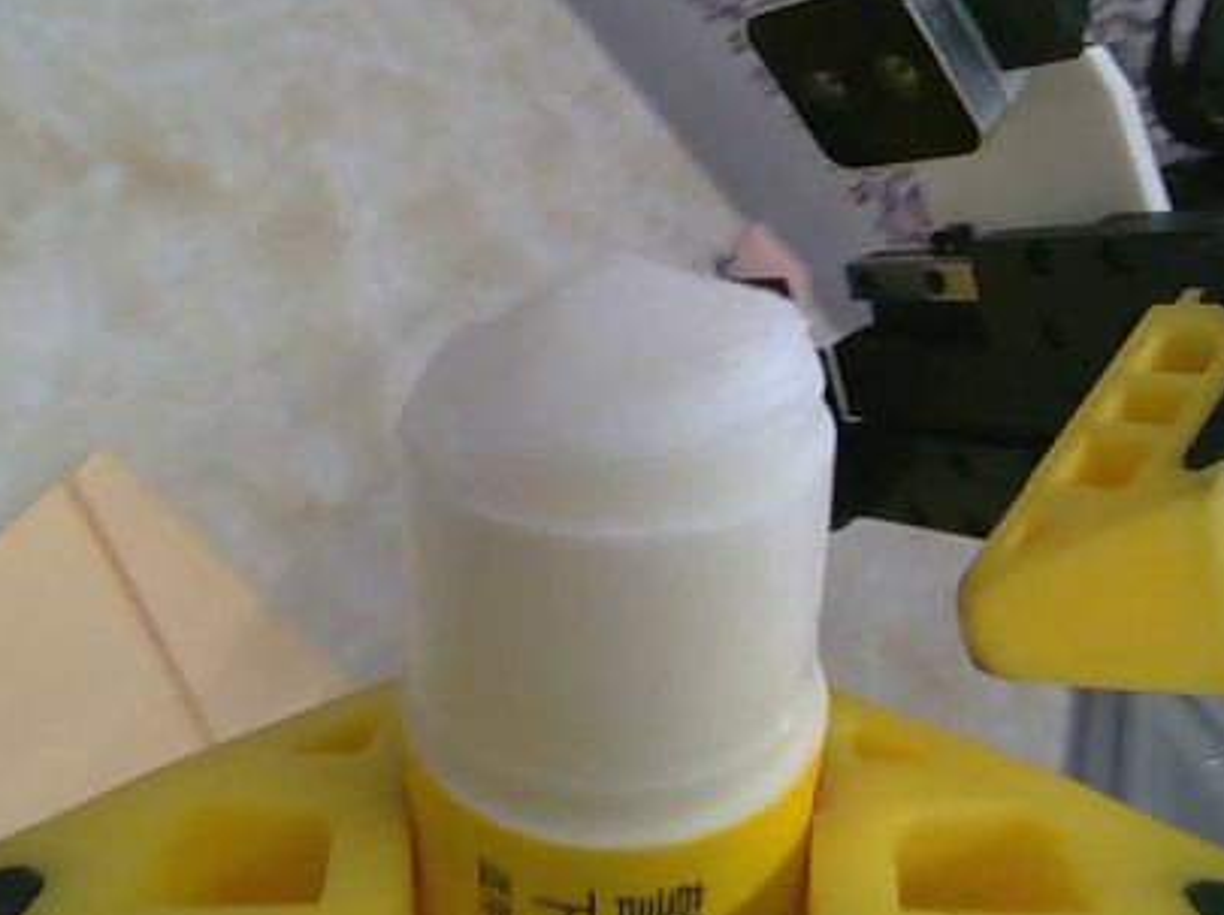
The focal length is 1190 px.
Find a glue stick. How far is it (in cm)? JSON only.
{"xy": [615, 442], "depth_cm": 5.6}
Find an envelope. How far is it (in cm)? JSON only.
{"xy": [92, 653], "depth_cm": 30.9}
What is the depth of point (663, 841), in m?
0.06
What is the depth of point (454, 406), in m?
0.06
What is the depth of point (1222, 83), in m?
0.26
